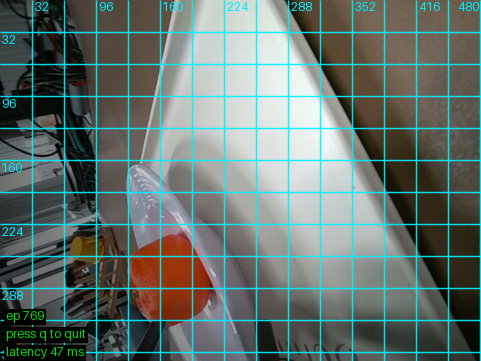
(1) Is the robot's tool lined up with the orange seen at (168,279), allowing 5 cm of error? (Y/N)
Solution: Y
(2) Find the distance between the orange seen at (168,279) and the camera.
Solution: roughly 23.0 cm
